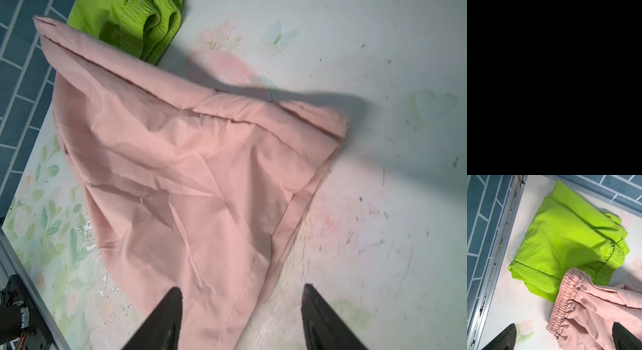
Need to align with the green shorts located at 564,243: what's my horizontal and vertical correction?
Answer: In the plane perpendicular to the gripper's axis, the tool must move to align with the green shorts located at 564,243 by 0.3 cm to the right and 2.8 cm up.
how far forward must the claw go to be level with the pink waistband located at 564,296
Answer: In the gripper's forward direction, the gap from the tips to the pink waistband located at 564,296 measures 11.6 cm.
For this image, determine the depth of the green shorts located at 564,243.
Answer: The depth of the green shorts located at 564,243 is 26.1 cm.
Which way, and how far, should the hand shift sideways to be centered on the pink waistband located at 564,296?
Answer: The arm's lateral step to align the jaws with the pink waistband located at 564,296 is 0.2 cm to the right.
